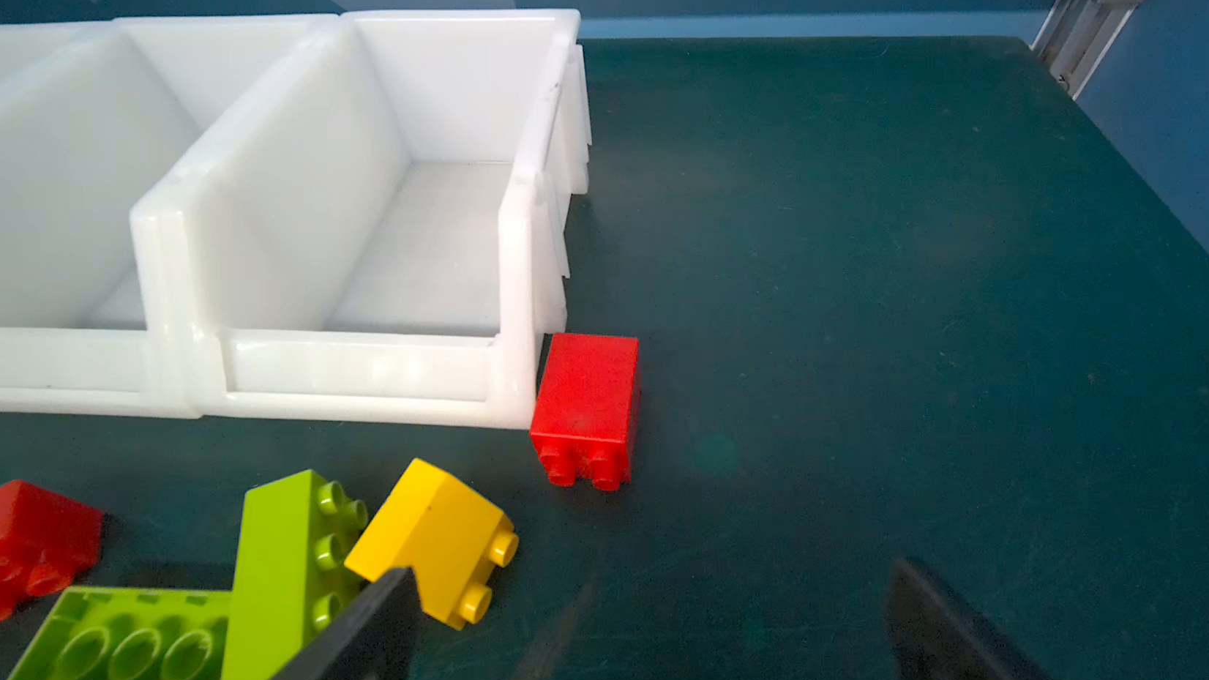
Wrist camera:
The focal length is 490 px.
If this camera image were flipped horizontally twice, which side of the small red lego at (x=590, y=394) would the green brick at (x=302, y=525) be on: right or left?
Left.

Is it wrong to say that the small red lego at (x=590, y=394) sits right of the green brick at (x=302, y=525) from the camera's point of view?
No.

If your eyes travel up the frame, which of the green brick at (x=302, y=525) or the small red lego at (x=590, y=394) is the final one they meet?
The small red lego.

